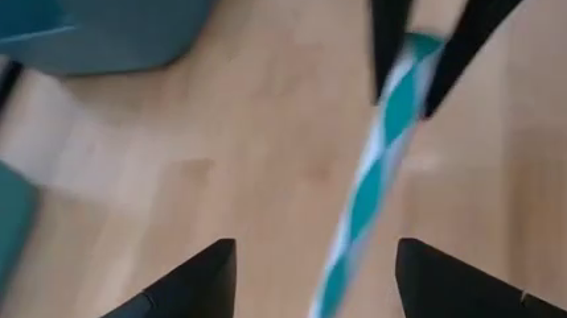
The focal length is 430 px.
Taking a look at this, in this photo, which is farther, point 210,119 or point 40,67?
point 40,67

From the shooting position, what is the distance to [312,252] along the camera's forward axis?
236 millimetres

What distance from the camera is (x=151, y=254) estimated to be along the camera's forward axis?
0.960 feet

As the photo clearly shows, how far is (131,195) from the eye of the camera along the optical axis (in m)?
0.33

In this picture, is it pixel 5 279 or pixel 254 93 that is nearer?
pixel 254 93

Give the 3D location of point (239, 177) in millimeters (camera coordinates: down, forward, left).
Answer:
(13, 288, 29)

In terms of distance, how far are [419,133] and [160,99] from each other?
0.754ft

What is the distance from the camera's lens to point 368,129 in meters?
0.26

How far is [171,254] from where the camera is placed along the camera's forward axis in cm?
28.4

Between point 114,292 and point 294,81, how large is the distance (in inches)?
7.69

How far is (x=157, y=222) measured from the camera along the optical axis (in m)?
0.30

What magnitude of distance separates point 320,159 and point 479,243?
4.07 inches

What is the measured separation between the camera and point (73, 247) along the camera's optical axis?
1.105 feet

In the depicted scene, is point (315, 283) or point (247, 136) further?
point (247, 136)

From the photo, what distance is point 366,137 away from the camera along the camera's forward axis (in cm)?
25.6

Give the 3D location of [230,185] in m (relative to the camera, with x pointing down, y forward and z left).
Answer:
(0.018, 0.289, 0.036)

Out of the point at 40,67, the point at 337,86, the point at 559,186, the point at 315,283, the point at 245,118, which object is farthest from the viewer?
the point at 40,67

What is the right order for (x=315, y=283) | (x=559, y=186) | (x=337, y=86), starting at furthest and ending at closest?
(x=337, y=86), (x=315, y=283), (x=559, y=186)

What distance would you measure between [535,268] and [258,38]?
25.6 cm

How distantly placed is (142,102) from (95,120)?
0.197 feet

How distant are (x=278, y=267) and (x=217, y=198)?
0.237 ft

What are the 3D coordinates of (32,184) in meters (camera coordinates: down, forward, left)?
(0.025, 0.411, 0.245)

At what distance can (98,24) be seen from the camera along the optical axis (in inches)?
13.15
